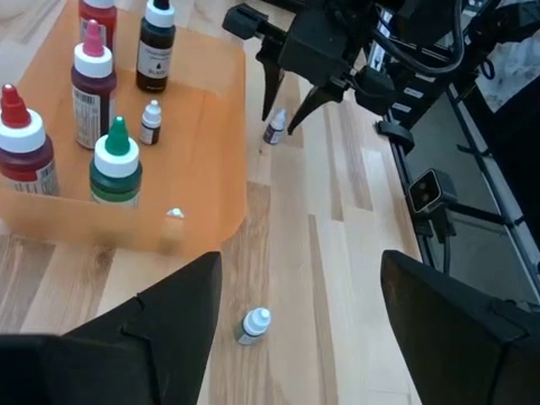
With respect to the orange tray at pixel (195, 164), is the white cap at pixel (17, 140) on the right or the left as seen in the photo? Left.
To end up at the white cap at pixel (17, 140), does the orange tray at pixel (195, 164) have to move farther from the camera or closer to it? Closer.
